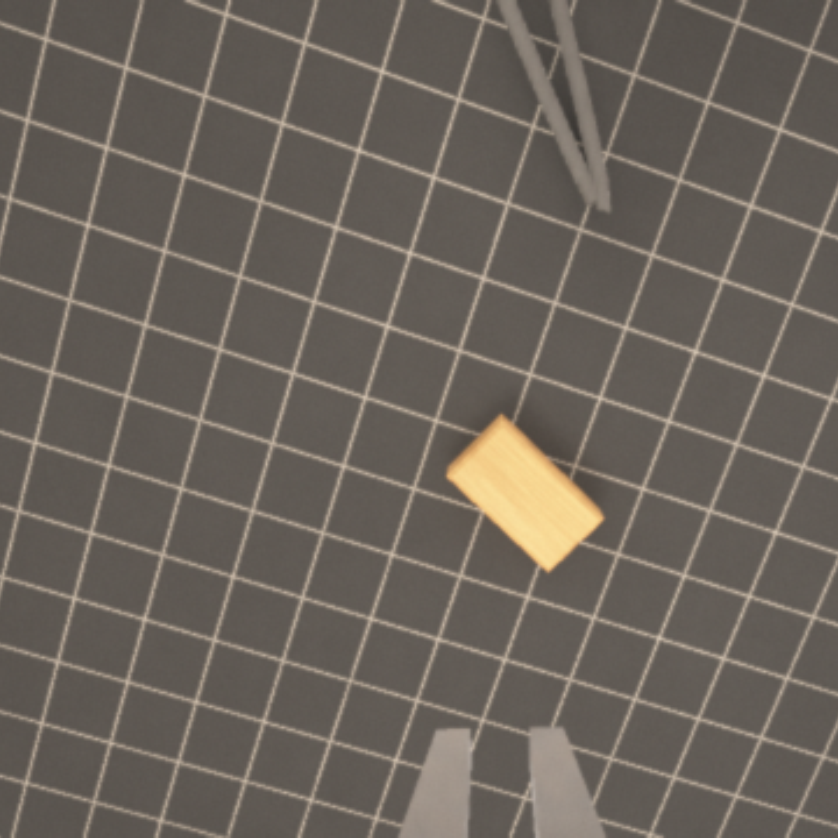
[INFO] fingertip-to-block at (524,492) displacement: 0.9 centimeters right; 2.3 centimeters up; 10.6 centimeters forward.
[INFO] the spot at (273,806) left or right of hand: Left.
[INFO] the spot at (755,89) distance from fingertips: 20.9 centimeters.
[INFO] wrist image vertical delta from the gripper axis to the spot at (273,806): 10.2 centimeters down.
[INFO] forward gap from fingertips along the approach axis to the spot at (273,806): 12.3 centimeters.
